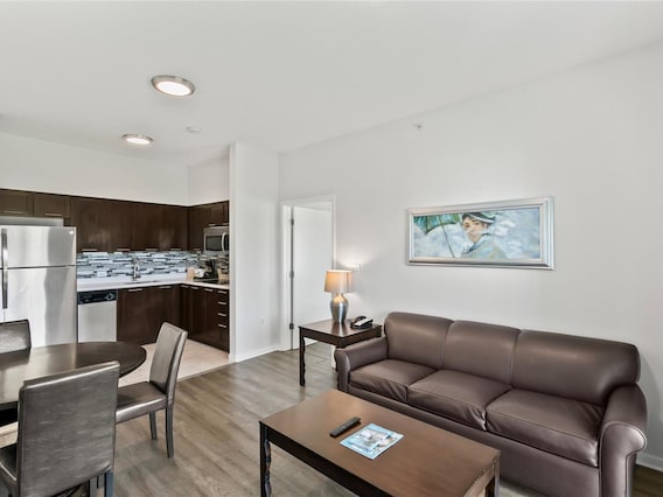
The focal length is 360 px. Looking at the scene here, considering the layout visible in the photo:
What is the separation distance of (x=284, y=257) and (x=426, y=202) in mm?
2296

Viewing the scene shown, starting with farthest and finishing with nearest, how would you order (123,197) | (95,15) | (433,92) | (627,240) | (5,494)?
1. (123,197)
2. (433,92)
3. (627,240)
4. (95,15)
5. (5,494)

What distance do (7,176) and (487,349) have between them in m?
5.70

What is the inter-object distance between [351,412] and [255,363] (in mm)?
2650

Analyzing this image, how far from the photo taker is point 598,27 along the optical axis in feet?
7.33

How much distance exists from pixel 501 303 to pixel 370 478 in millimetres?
2060

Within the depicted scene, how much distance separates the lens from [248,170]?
4785 millimetres

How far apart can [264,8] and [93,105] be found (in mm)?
2321

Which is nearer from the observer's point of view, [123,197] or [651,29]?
[651,29]

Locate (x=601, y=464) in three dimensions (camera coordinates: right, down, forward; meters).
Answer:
(1.39, 1.11, 1.82)

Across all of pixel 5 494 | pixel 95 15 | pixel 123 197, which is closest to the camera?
pixel 5 494

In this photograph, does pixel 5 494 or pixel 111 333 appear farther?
pixel 111 333

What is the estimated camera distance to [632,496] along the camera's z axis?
2.08m

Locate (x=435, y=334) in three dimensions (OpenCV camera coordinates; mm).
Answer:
(928, 763, 3151)

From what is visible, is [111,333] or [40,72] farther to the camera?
[111,333]

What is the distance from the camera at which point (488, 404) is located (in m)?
2.34

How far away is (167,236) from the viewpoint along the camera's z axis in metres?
5.82

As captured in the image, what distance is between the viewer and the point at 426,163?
359cm

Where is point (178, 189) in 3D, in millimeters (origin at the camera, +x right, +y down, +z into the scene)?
(-2610, -1001, 6044)

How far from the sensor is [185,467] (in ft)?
7.83

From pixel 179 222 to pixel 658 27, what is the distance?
6.06 metres

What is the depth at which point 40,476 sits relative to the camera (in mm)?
1590

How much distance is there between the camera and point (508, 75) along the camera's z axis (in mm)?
2834
